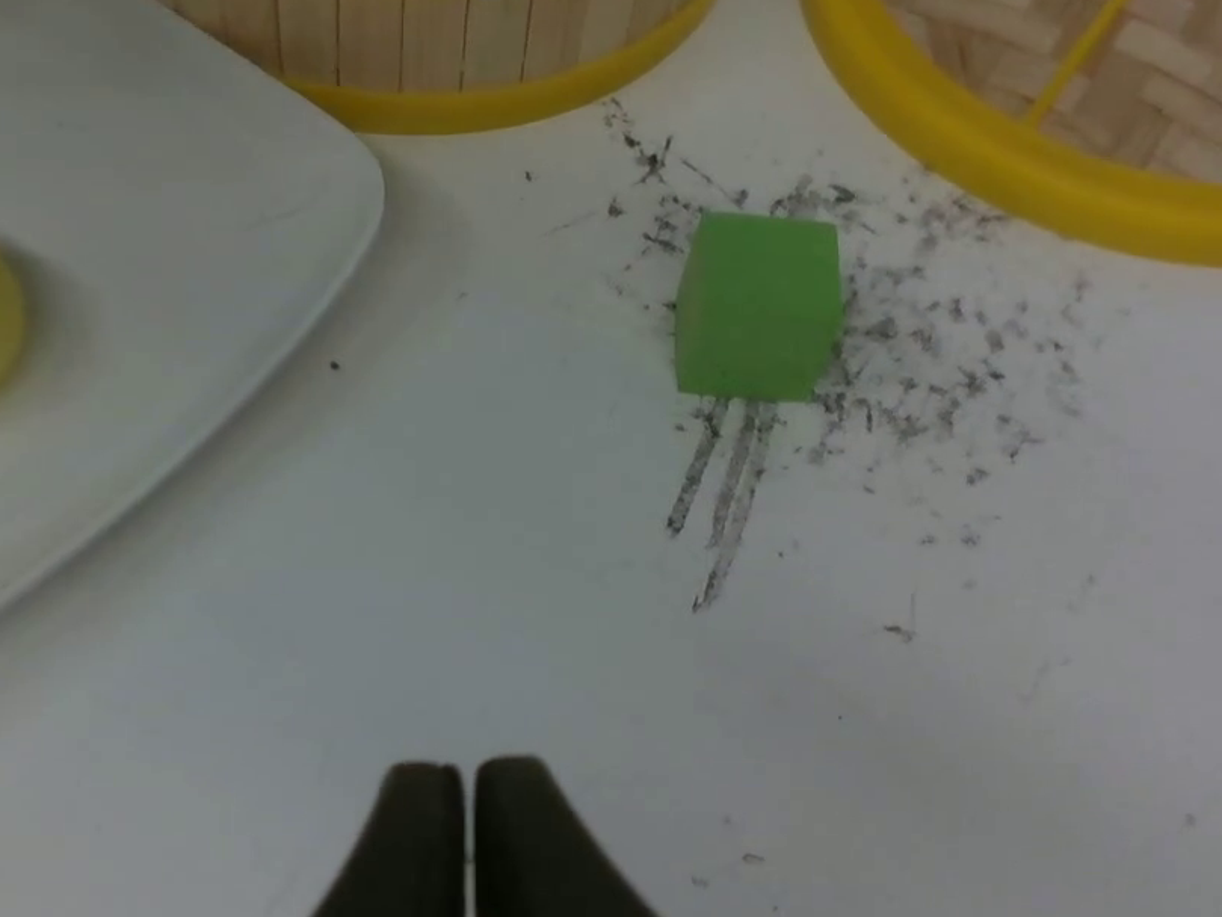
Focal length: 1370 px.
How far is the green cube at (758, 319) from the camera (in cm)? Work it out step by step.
True span ~ 4.7 cm
Opposite edges: (751, 400), (769, 218)
Apparent span = sqrt((769 - 751)**2 + (400 - 218)**2) = 183 px
Distance = focal length * true span / apparent span = 1370 * 4.7 / 183 = 35.2 cm
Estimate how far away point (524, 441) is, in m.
0.359
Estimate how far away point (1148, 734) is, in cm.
32.1
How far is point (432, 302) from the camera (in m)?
0.382
